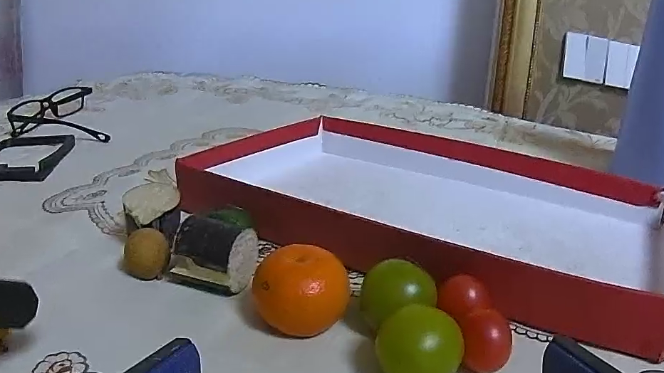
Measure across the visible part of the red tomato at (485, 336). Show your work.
Real size ≈ 2.7 cm
Edges: (481, 309), (491, 372)
Apparent size = √((491 - 481)² + (372 - 309)²) = 64 px
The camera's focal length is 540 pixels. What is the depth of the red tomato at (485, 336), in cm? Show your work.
Depth = focal length × real size / apparent size = 540 × 2.7 / 64 = 22.8 cm
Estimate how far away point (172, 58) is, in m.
1.149
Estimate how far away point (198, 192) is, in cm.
33.3
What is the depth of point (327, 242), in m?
0.293
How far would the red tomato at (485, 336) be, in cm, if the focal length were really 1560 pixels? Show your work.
Depth = focal length × real size / apparent size = 1560 × 2.7 / 64 = 65.8 cm
